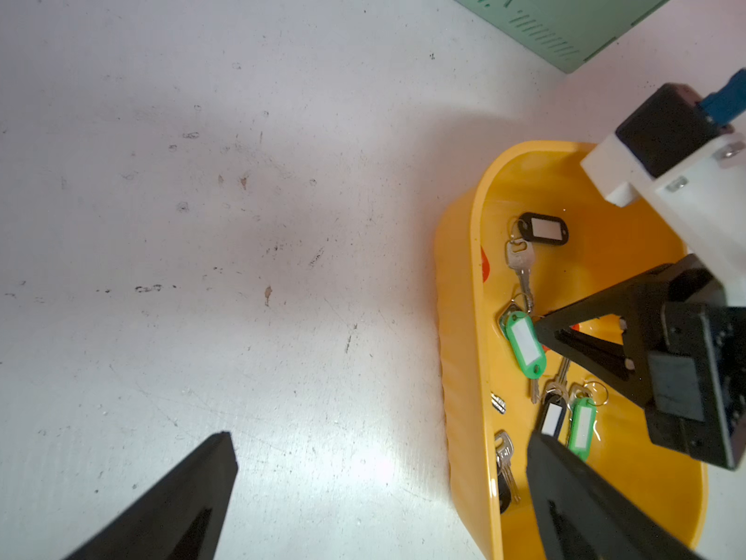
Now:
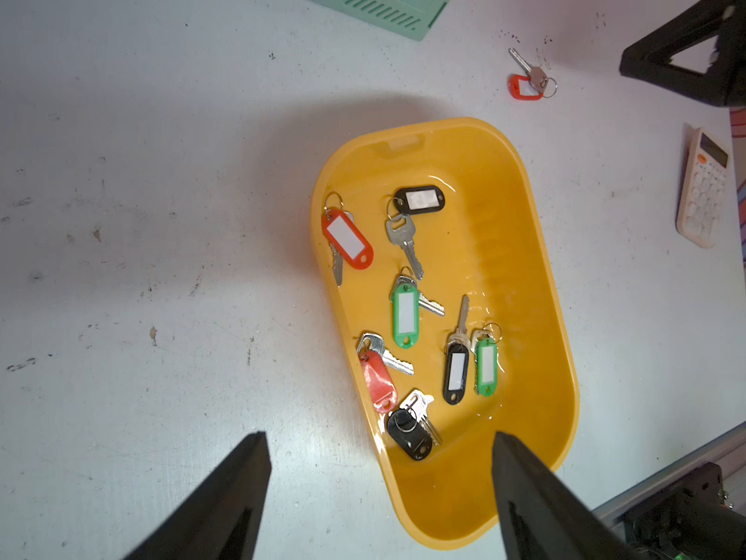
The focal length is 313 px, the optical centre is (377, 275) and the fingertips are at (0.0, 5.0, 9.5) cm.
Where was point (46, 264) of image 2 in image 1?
[195, 198]
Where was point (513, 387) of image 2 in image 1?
[606, 459]
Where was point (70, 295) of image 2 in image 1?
[206, 234]
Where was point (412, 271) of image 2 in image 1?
[524, 302]
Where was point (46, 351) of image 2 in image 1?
[172, 281]
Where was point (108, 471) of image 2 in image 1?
[193, 423]
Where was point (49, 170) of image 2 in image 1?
[220, 112]
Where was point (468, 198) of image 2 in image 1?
[594, 241]
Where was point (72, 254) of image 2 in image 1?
[218, 194]
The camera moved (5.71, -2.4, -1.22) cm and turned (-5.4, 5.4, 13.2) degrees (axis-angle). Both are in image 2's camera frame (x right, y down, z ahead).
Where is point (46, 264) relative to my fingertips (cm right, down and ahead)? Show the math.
Match in image 1: (195, 198)
Lens distortion: small
Corrected for the turn = (195, 198) rotated by (5.4, -5.4, -13.2) degrees = (131, 212)
Shift in x = 131 - 46 = 85 px
Pixels from centre = 131 - 377 = -246 px
Depth = (focal length * move right - pixels from centre * move ahead) / shift = (313 * 5.71 - (-246) * (-1.22)) / 85 = (1787.23 - 300.12) / 85 = 1487.11 / 85 = 17.5 cm
Right of the camera = (x - centre x) * depth / focal length = (46 - 377) * 17.5 / 313 = -18.5 cm
Down from the camera = (y - centre y) * depth / focal length = (264 - 275) * 17.5 / 313 = -0.6 cm
From the fingertips = (right, down, depth) - fingertips = (-18.5, -0.6, 17.5) - (0.0, 5.0, 9.5) = (-18.5, -5.6, 8.0) cm
Between the fingers? no
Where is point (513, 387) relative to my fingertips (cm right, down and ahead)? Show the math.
Match in image 1: (606, 459)
Lens distortion: small
Corrected for the turn = (606, 459) rotated by (5.4, -5.4, -13.2) degrees = (584, 364)
Shift in x = 584 - 513 = 71 px
Pixels from centre = 584 - 377 = 207 px
Depth = (focal length * move right - pixels from centre * move ahead) / shift = (313 * 5.71 - 207 * (-1.22)) / 71 = (1787.23 - (-252.54)) / 71 = 2039.77 / 71 = 28.7 cm
Right of the camera ≈ 12.5 cm
Down from the camera ≈ 9.6 cm
From the fingertips = (right, down, depth) - fingertips = (12.5, 9.6, 28.7) - (0.0, 5.0, 9.5) = (12.5, 4.6, 19.2) cm
Between the fingers? no
